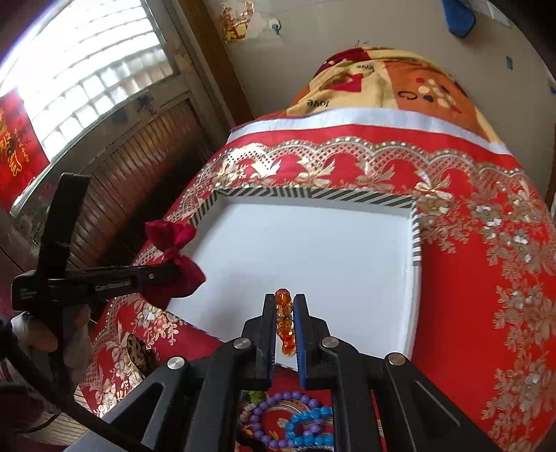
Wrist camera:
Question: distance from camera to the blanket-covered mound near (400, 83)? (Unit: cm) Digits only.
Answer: 36.5

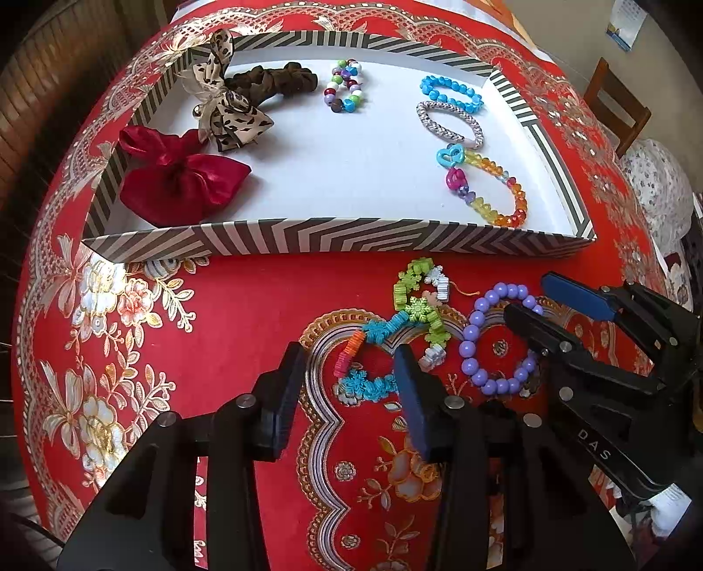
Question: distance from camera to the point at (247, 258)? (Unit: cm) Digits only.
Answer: 13.9

